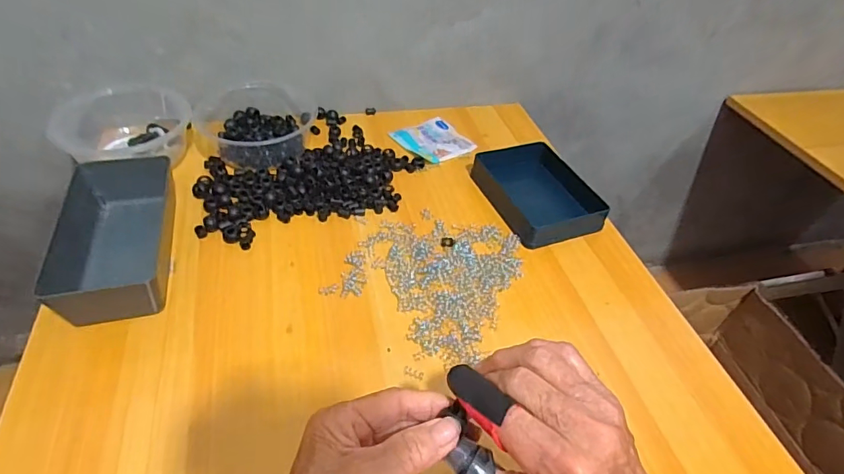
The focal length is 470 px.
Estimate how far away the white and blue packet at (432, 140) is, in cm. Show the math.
Endpoints: (388, 134), (476, 147)
Real span ≈ 12.5 cm
Span in pixels = sqrt((476 - 388)^2 + (147 - 134)^2) = 89 px
Depth = focal length * real span / span in pixels = 470 * 12.5 / 89 = 66.0 cm
